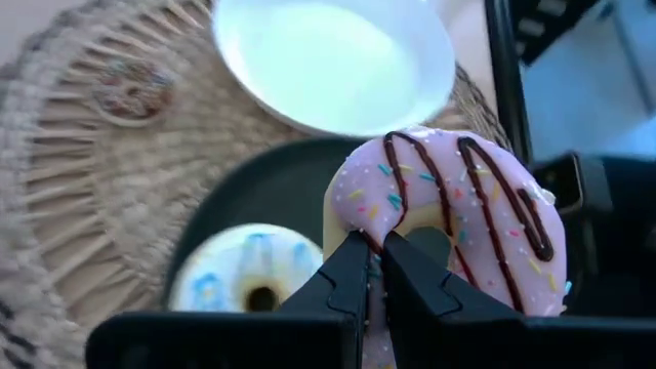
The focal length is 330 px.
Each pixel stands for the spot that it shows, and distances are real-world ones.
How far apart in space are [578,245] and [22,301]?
352 mm

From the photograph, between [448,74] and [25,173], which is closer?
[25,173]

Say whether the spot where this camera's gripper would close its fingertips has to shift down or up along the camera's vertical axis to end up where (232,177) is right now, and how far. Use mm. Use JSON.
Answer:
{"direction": "up", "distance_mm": 25}

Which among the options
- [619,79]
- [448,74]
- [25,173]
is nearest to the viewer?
[25,173]

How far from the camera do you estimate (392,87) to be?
29.8cm

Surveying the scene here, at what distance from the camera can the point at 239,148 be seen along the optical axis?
0.780ft

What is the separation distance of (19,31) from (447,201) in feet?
1.014

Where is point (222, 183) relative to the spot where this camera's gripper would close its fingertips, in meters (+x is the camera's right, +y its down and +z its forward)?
(-0.072, -0.021, 0.082)

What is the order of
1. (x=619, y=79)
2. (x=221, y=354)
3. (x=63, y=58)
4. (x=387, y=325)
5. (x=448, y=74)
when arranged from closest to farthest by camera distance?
1. (x=221, y=354)
2. (x=387, y=325)
3. (x=63, y=58)
4. (x=448, y=74)
5. (x=619, y=79)

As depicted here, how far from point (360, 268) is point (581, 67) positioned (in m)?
2.310

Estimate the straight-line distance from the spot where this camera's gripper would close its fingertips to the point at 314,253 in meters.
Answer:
0.079

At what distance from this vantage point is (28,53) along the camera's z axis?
0.735 feet

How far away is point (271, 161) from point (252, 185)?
1.9 centimetres

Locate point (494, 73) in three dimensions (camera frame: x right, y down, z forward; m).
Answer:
(0.182, -0.127, 0.364)

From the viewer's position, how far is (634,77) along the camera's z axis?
190.5 cm

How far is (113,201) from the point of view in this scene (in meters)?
0.200

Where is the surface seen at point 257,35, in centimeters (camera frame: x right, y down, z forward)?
(-6.1, -12.7, 27.5)

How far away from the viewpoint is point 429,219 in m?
0.109

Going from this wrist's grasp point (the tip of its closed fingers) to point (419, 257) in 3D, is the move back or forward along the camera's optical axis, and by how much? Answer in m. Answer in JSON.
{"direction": "back", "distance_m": 0.028}

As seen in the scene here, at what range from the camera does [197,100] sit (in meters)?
0.243

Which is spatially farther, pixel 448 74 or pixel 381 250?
pixel 448 74

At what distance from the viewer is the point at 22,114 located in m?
0.206

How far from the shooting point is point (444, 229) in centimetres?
11.2

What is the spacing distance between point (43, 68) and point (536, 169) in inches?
15.11

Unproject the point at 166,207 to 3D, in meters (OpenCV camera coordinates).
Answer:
(-0.103, 0.013, 0.207)

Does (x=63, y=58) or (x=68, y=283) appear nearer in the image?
(x=68, y=283)

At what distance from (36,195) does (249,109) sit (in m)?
0.141
